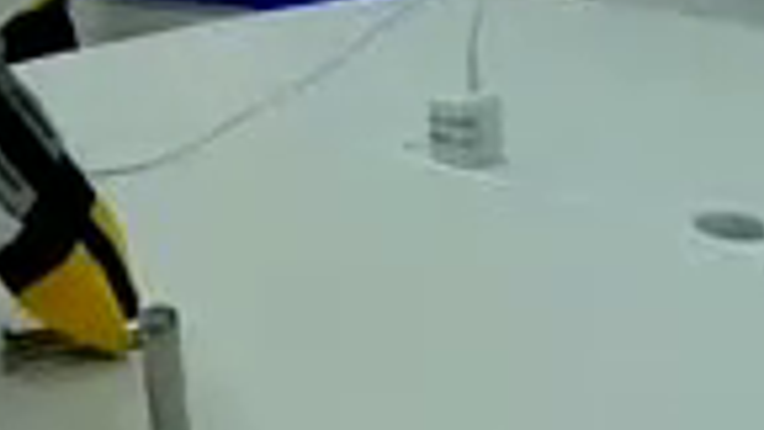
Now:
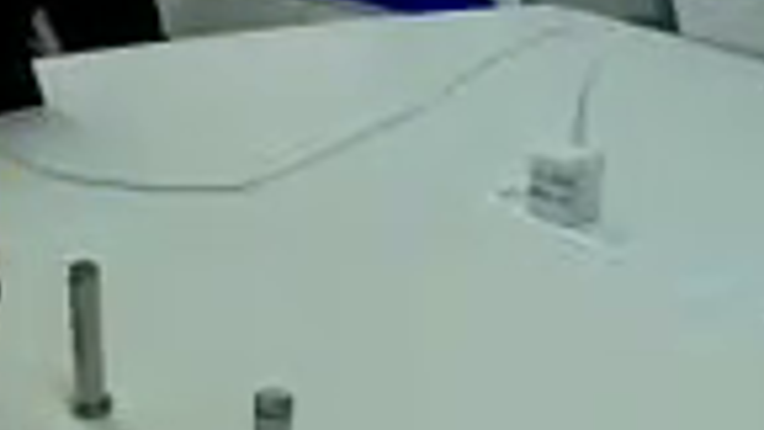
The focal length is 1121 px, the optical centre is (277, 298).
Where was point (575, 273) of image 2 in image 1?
[483, 210]
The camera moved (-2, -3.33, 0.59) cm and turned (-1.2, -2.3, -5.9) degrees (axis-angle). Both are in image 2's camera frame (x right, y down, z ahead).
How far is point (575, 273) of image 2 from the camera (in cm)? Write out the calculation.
Match in image 1: (483, 210)
Lens distortion: too large to triangulate
Depth ~ 54.8 cm
